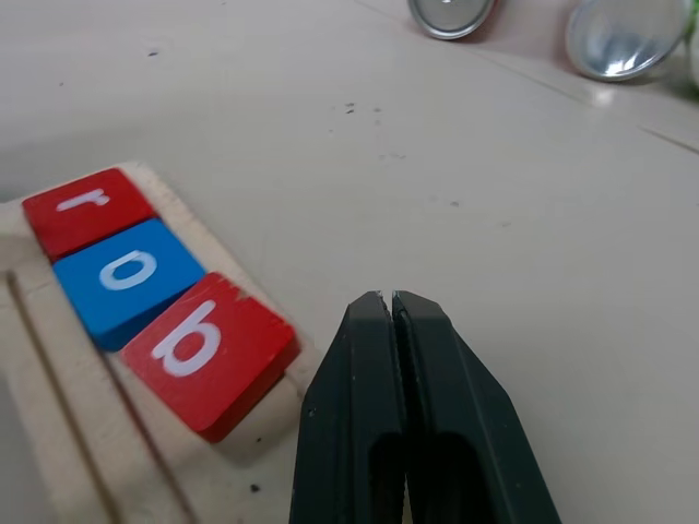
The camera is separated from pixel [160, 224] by 133 millimetres.
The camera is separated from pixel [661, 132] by 183 millimetres.
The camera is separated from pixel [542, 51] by 234 millimetres.
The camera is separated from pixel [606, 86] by 209 millimetres.
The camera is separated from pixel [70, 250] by 124 millimetres.
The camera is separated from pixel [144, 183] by 152 millimetres.
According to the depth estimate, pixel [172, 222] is 140 millimetres from the camera.
